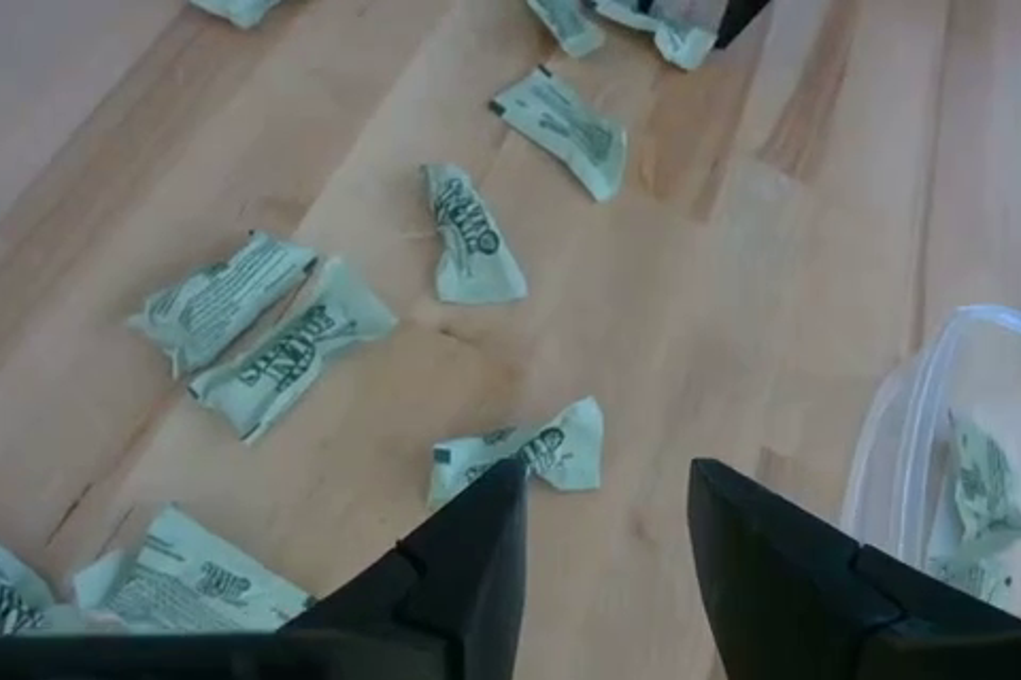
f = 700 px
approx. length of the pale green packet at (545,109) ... 6 centimeters
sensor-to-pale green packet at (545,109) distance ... 27 centimeters
